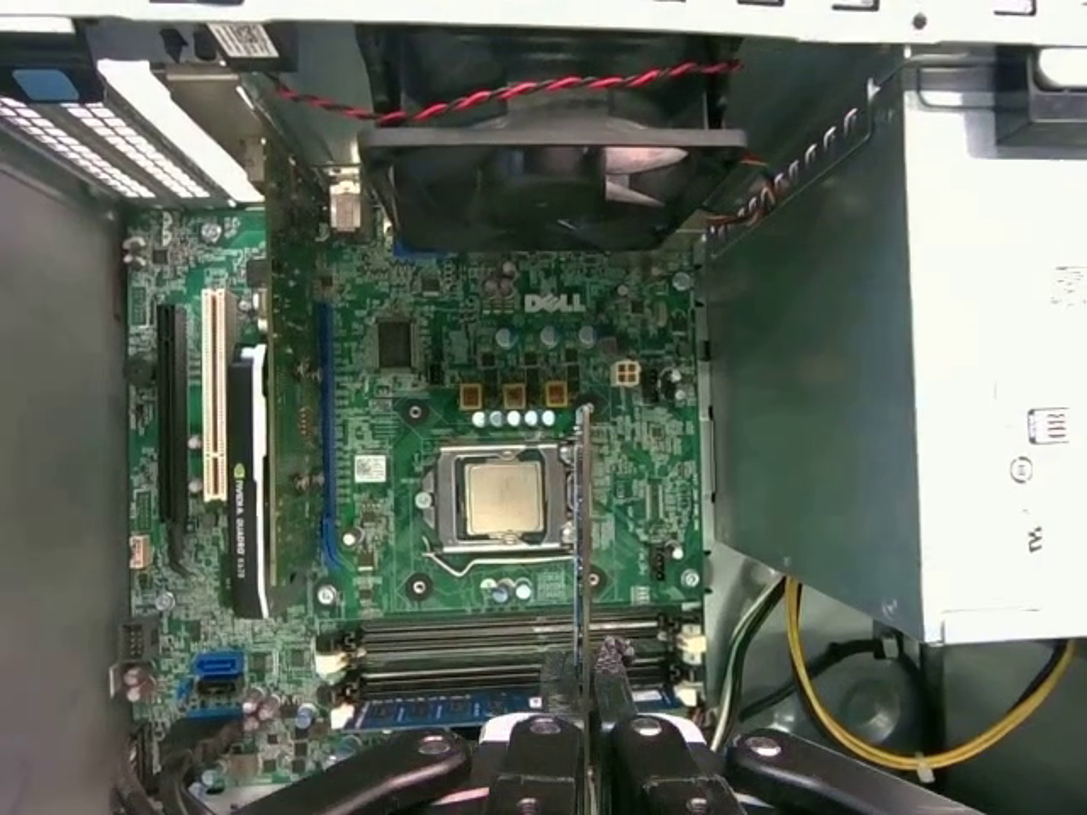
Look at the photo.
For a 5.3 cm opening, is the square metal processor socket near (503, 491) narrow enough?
yes
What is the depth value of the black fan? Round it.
Estimated at 19 cm.
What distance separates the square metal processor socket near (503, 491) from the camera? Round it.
Maybe 29 cm.
